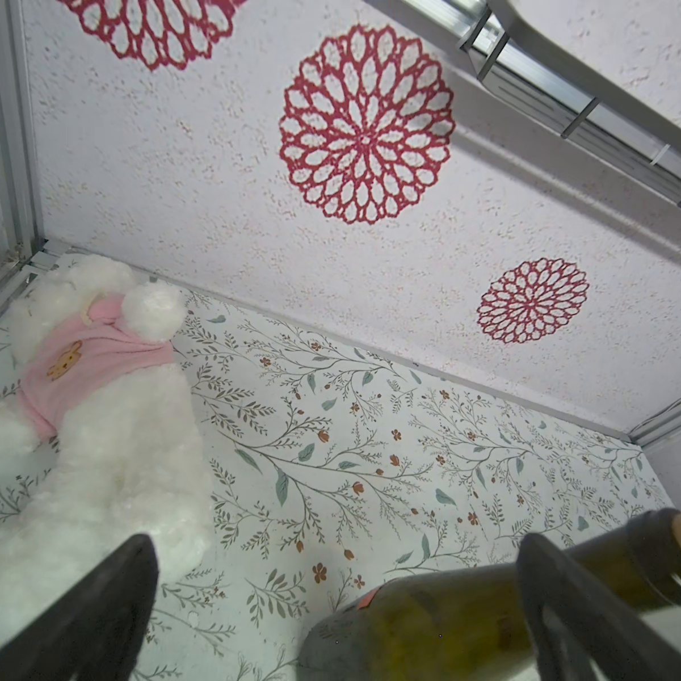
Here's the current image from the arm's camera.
<question>How far is the fingertip position from the white plush toy @ (105, 389) (meters)?</question>
<answer>0.294</answer>
<question>is the bottle @ (438, 625) left of the jaws</question>
<answer>No</answer>
<question>Estimate the camera's range to the bottle @ (438, 625). Measure in meters.</question>
<answer>0.206</answer>
